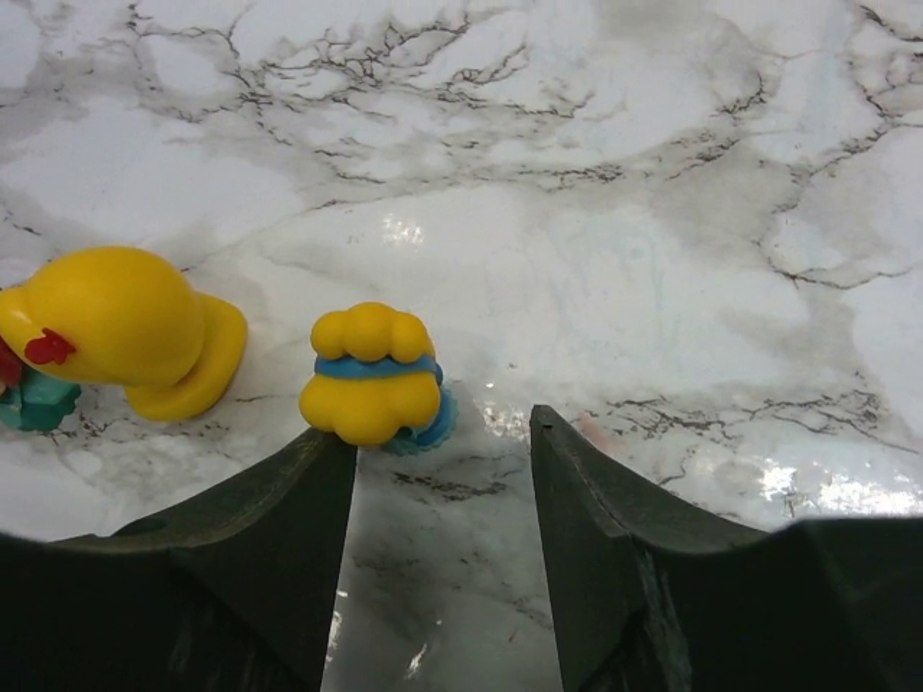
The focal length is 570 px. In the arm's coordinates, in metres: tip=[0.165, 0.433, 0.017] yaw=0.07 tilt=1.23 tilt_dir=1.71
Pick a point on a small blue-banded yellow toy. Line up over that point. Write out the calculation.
Small blue-banded yellow toy: pixel (369, 392)
Going straight down, the gripper lands at: (442, 423)
Error right in the picture ≈ -0.007 m
Error up in the picture ≈ -0.001 m
Picture right, in the arm's axes = (cos(yaw), sin(yaw)) = (cos(0.07), sin(0.07)) = (0.998, 0.070)
Picture up, in the arm's axes = (-sin(yaw), cos(yaw)) = (-0.070, 0.998)
Move = error right * picture right + error up * picture up = -0.007 * (0.998, 0.070) + (-0.001) * (-0.070, 0.998) = (-0.007, -0.001) m
Goal = tip + move = (0.165, 0.433) + (-0.007, -0.001) = (0.158, 0.432) m
Length of the move = sqrt((-0.007)^2 + (-0.001)^2) = 0.007 m
Lined up already (within 0.02 m)? 0.007 < 0.02, so yes
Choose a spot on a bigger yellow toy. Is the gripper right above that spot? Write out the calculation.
Bigger yellow toy: pixel (123, 332)
Going straight down, the gripper lands at: (442, 423)
Error right in the picture ≈ -0.066 m
Error up in the picture ≈ 0.016 m
Picture right, in the arm's axes = (cos(yaw), sin(yaw)) = (cos(0.07), sin(0.07)) = (0.998, 0.070)
Picture up, in the arm's axes = (-sin(yaw), cos(yaw)) = (-0.070, 0.998)
Move = error right * picture right + error up * picture up = -0.066 * (0.998, 0.070) + 0.016 * (-0.070, 0.998) = (-0.067, 0.011) m
Goal = tip + move = (0.165, 0.433) + (-0.067, 0.011) = (0.098, 0.444) m
Length of the move = sqrt((-0.067)^2 + 0.011^2) = 0.068 m
Lined up (within 0.02 m)? 0.068 >= 0.02, so no
